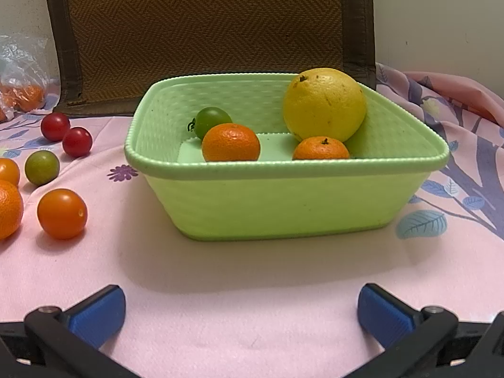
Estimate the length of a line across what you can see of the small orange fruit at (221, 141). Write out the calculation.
Physical span ≈ 3.8 cm
Edges: (201, 142), (258, 141)
Apparent span = √((258 − 201)² + (142 − 141)²) = 57 px
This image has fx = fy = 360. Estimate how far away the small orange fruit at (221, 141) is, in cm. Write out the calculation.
Distance from the camera = focal length × physical span / apparent span = 360 × 3.8 / 57 = 24.0 cm
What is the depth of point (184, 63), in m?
0.380
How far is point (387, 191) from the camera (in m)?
0.166
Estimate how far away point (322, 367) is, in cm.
12.5
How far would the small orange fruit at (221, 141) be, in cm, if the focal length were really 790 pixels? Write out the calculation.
Distance from the camera = focal length × physical span / apparent span = 790 × 3.8 / 57 = 52.7 cm
